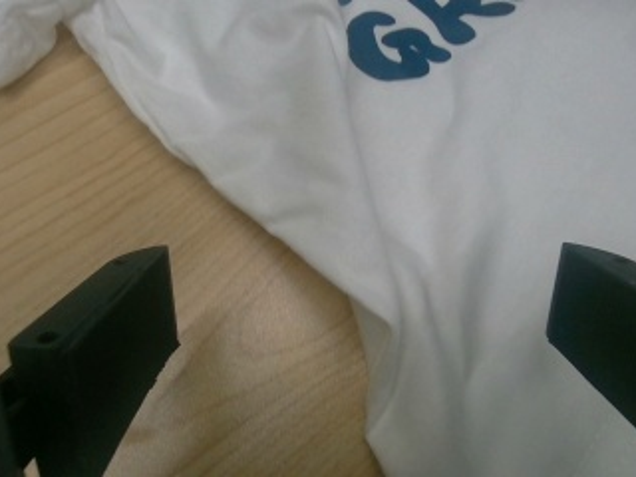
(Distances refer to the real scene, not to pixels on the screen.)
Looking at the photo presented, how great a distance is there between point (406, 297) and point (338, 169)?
45 mm

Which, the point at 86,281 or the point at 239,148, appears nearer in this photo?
the point at 86,281

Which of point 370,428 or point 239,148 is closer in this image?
point 370,428

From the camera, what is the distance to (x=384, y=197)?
0.441 feet

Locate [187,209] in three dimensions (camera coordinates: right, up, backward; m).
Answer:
(-0.039, 0.009, -0.130)

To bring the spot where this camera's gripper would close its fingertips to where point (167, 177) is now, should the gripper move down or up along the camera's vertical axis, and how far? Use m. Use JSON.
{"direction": "up", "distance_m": 0.027}

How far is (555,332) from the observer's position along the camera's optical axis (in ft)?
0.29

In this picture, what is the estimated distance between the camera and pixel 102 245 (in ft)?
0.41

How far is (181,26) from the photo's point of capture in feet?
0.53

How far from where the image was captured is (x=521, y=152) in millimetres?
144

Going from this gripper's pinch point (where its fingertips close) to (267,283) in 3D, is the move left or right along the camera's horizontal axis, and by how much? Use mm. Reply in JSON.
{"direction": "left", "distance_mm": 23}

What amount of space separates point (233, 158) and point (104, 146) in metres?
0.04

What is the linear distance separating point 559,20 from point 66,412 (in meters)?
0.20

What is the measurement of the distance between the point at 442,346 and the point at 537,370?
0.03 metres

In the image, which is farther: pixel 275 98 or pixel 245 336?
pixel 275 98

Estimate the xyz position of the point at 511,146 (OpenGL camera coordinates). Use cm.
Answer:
(6.5, 3.1, -14.5)

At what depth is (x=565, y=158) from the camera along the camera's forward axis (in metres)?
0.14

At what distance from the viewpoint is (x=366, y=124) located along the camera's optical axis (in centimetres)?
14.6

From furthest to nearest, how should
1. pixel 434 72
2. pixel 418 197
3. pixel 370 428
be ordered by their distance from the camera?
pixel 434 72, pixel 418 197, pixel 370 428

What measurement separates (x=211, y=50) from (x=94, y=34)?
0.04 meters

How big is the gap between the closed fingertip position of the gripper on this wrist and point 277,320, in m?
0.03

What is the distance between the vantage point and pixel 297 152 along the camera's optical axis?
0.14 m

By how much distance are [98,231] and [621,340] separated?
129mm

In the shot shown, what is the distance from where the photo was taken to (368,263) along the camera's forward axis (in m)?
0.12

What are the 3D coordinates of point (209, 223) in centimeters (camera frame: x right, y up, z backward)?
(-3.2, 0.4, -12.8)

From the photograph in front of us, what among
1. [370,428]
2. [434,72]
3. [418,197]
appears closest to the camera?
[370,428]

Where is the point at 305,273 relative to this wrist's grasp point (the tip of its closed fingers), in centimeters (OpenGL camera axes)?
(-1.2, -0.2, -1.0)
